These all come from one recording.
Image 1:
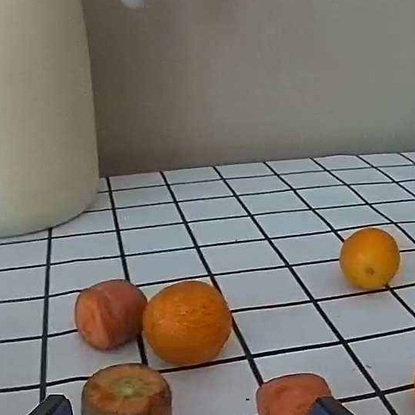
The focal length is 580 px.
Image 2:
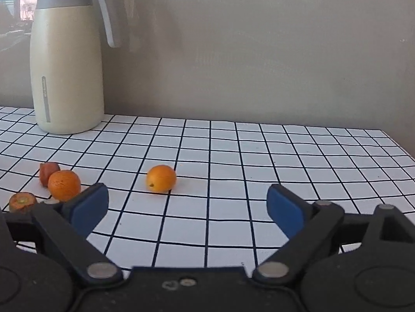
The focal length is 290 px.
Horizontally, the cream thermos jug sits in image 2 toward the left.
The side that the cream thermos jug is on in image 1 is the left.
